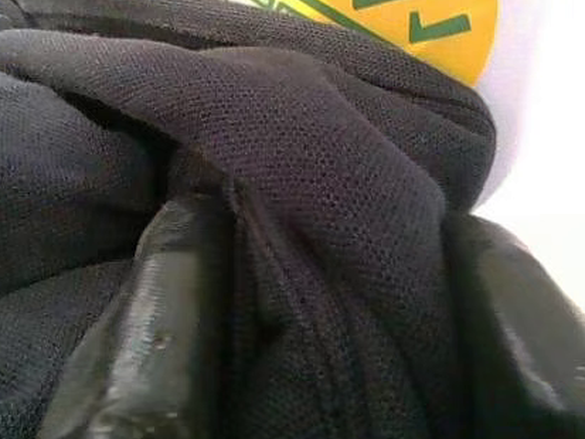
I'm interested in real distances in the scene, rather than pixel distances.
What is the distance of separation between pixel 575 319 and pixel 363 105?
0.05m

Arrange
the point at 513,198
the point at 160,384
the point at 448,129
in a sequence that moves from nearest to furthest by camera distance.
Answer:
1. the point at 160,384
2. the point at 448,129
3. the point at 513,198

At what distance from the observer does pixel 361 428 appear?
0.226 ft

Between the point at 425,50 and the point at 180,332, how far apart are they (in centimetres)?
7.7

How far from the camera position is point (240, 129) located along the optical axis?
7.8cm

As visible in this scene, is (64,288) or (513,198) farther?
(513,198)

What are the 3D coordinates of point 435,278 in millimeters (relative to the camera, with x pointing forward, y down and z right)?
(75, 7, 18)

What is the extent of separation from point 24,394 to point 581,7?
10.6 centimetres

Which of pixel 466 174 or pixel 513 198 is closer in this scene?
pixel 466 174

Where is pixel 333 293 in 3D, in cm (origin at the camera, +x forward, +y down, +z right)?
(7.4, 0.9, 0.5)

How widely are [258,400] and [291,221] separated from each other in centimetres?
2.2

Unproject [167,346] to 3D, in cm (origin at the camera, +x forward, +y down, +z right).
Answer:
(6.2, 1.3, -1.3)

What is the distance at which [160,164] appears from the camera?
100mm

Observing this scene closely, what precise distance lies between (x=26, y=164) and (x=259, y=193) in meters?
0.04

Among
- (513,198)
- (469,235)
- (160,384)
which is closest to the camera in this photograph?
(160,384)

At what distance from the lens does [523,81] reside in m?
0.11

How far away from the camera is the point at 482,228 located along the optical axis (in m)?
0.08

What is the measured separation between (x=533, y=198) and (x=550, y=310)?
0.08 m

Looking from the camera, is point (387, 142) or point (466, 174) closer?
point (387, 142)

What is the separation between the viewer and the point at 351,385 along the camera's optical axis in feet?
0.23

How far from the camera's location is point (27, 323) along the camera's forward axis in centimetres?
8.0

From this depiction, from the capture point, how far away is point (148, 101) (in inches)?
3.28

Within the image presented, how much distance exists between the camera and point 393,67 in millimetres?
99
